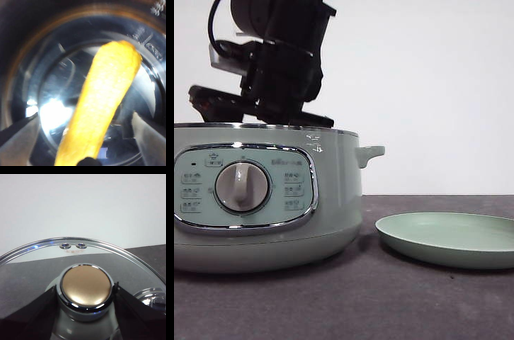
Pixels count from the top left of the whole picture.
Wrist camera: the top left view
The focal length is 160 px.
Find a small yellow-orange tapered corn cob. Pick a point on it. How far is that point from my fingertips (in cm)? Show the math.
Where the fingertips would meet: pixel (86, 115), depth ≈ 13.4 cm
Small yellow-orange tapered corn cob: pixel (103, 103), depth ≈ 12.1 cm
Ahead = object depth - fingertip depth = 12.1 - 13.4 = -1.3 cm
Right of the fingertips ≈ 1.3 cm
Down from the fingertips ≈ -1.2 cm
Total distance = sqrt(ahead^2 + right^2 + down^2) = sqrt((-1.3)^2 + 1.3^2 + (-1.2)^2) = 2.2 cm
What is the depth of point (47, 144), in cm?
16.9
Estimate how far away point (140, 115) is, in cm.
12.4
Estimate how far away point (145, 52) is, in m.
0.160
